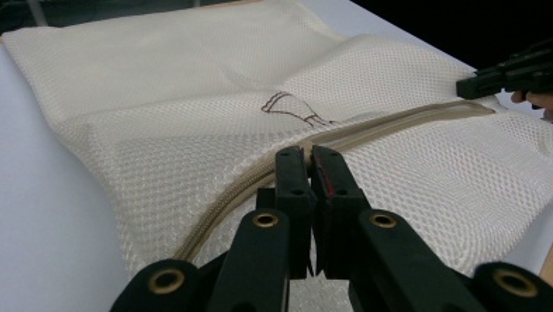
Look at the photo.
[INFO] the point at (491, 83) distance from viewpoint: 29.7 centimeters
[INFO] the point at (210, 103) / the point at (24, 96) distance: 16.9 centimeters
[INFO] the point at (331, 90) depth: 33.6 centimeters
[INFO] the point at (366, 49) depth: 34.4 centimeters
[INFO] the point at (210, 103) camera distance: 29.0 centimeters
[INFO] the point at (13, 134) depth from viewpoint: 24.7 centimeters
